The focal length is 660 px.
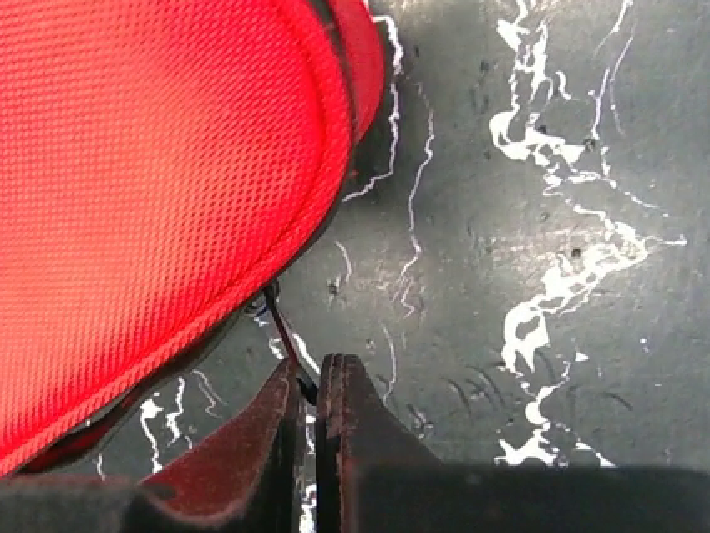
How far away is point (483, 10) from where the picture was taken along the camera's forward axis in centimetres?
20.7

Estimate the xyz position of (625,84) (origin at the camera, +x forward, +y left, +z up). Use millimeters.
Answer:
(209, -85, 57)

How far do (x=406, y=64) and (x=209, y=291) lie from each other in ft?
0.37

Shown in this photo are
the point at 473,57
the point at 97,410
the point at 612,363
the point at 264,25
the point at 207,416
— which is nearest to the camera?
the point at 264,25

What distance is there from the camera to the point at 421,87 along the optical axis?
21.7cm

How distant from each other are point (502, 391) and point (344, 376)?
0.14 m

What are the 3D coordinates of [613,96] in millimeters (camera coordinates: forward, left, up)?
(210, -82, 54)

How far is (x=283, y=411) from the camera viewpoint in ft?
0.34

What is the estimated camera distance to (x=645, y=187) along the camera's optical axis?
8.58 inches

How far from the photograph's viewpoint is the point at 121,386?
0.484 feet

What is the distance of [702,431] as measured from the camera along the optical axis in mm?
243

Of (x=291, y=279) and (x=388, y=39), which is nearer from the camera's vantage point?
(x=388, y=39)

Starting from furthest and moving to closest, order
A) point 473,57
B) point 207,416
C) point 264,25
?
1. point 207,416
2. point 473,57
3. point 264,25

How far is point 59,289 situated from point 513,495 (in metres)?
0.13

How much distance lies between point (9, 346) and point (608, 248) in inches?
7.29

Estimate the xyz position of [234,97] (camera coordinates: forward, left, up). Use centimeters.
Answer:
(13.0, 2.4, 3.3)

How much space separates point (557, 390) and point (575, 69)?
0.376 ft

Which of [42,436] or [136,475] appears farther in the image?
[136,475]

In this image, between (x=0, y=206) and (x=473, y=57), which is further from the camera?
(x=473, y=57)

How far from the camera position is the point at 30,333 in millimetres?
146

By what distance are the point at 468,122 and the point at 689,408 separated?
0.441 ft

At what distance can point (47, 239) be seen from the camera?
13.8 cm

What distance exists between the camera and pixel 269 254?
0.461ft
